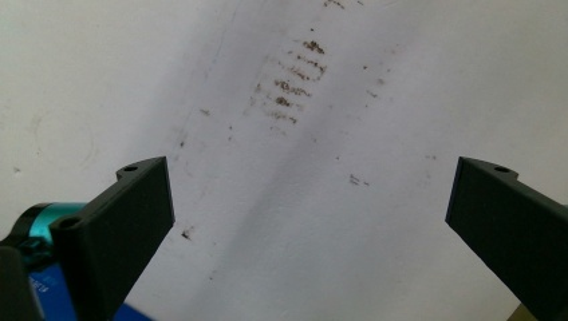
Q: Find the stained sheet. Give the pixel, then the depth in centimeters. Write "can't see it" for anything that's not in the picture.
A: (201, 100), 22.4 centimeters
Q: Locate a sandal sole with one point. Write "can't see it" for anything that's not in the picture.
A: can't see it
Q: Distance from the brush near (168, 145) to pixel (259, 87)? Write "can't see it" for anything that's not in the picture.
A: can't see it
Q: What is the depth value of pixel (414, 142)?
A: 21.5 centimeters.
Q: Report the depth value at pixel (223, 257).
A: 24.1 centimeters.
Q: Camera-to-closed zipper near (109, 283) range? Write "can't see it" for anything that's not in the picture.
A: can't see it
Q: Need depth of the smudges near (291, 83) from the camera. Write "can't see it" for anything that's not in the picture.
A: 21.6 centimeters.
